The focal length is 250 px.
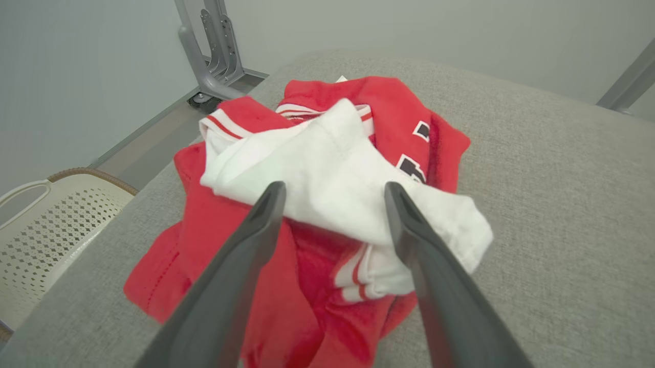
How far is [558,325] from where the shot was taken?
0.130 m

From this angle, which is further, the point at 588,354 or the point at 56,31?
the point at 56,31

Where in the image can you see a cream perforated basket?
(45, 219)

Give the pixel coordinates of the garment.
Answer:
(317, 168)

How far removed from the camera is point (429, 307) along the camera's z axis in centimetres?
6.5

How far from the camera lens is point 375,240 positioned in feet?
0.321

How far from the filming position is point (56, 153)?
1.544ft

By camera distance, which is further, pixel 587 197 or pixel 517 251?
pixel 587 197

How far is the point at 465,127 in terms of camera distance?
24.3 centimetres

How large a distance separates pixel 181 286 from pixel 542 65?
69.5 centimetres

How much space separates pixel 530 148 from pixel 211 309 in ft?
0.897

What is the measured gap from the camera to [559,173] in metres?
0.203

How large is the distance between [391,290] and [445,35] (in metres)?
0.604

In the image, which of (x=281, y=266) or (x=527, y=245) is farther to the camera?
(x=527, y=245)

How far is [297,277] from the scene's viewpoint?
4.35 inches

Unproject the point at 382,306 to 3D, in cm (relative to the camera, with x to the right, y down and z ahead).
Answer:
(2.4, 6.0, 11.0)

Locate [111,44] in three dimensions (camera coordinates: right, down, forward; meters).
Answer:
(-0.452, -0.266, 0.495)

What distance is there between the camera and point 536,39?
1.553ft

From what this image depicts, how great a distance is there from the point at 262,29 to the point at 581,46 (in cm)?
73.3
